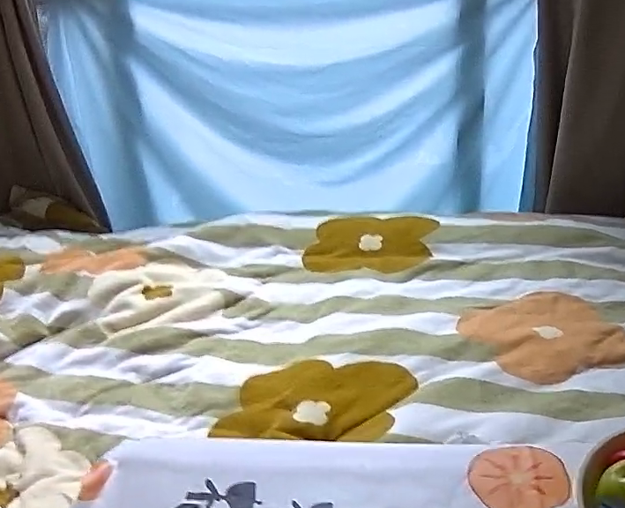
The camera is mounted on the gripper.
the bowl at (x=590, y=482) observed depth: 0.42 m
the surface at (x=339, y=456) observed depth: 0.52 m
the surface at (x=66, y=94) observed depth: 1.74 m
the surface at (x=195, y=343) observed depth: 1.08 m
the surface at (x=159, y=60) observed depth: 1.69 m
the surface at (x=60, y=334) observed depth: 1.13 m
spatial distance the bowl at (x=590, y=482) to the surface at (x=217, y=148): 1.49 m
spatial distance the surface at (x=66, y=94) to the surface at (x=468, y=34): 1.09 m
